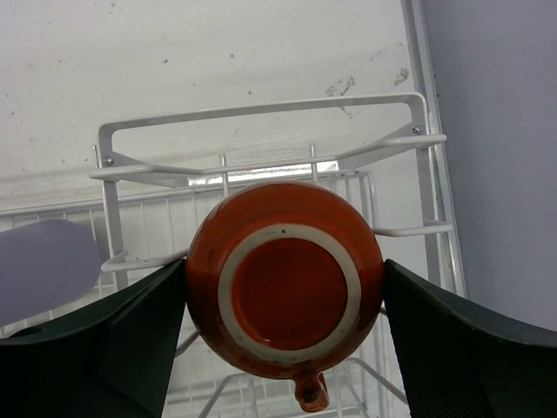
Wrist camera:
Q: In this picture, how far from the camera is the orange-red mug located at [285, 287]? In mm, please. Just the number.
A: 122
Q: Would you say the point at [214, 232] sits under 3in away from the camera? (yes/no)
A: no
